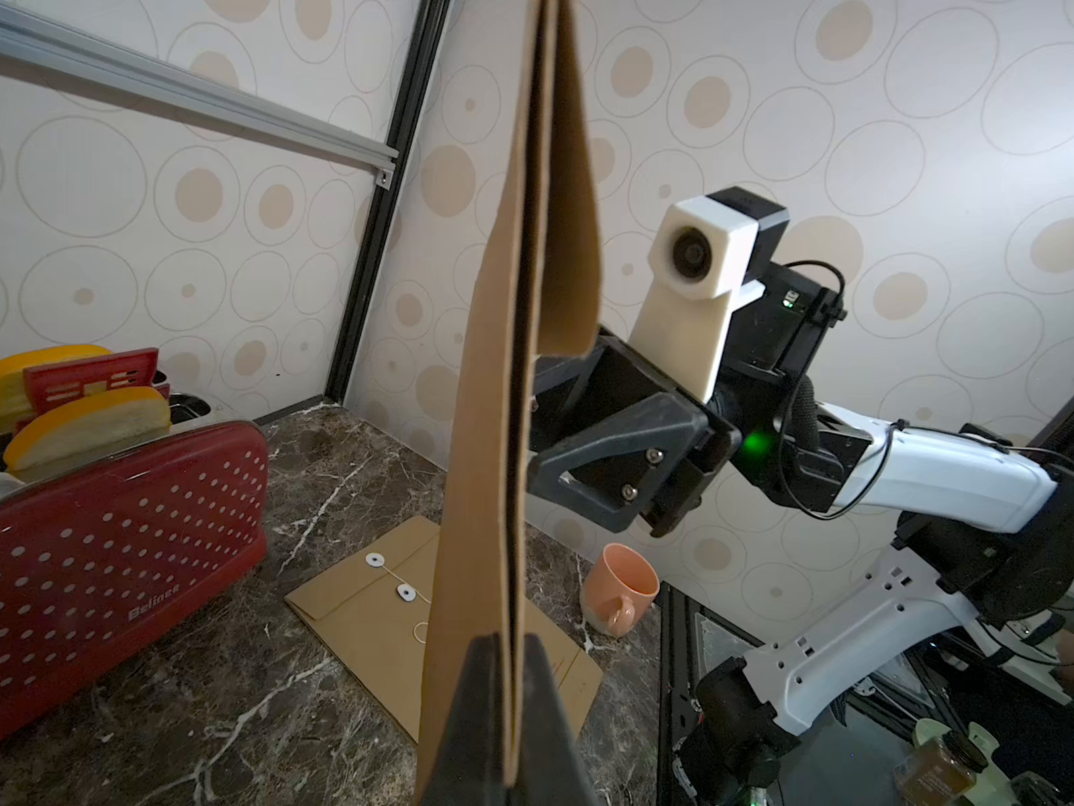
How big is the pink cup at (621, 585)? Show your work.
Actual span ~ 11.9 cm
Edges: (596, 629), (640, 554)
Apparent span = sqrt((640 - 596)**2 + (629 - 554)**2) = 87 px
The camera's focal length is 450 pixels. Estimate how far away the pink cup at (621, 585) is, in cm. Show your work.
Distance from the camera = focal length * actual span / apparent span = 450 * 11.9 / 87 = 61.6 cm
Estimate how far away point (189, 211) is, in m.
0.53
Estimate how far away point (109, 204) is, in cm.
45.3
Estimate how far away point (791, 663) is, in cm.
45.5
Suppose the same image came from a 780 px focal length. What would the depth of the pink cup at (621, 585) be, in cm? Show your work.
Distance from the camera = focal length * actual span / apparent span = 780 * 11.9 / 87 = 106.7 cm
